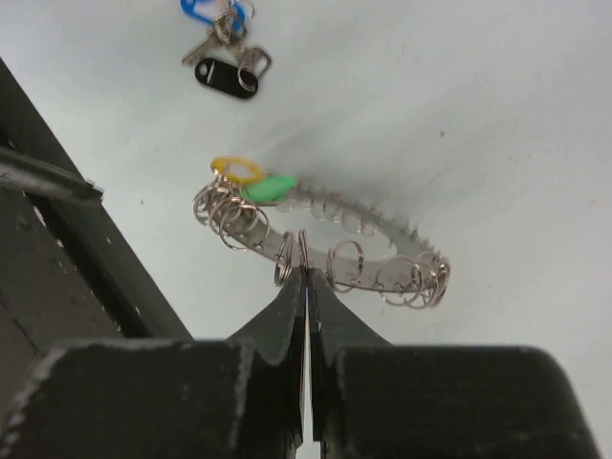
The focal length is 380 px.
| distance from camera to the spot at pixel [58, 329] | 28cm |
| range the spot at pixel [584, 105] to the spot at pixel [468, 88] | 9cm |
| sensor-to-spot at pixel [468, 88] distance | 28cm |
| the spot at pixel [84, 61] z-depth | 27cm |
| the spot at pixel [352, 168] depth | 28cm |
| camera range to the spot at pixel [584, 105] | 29cm |
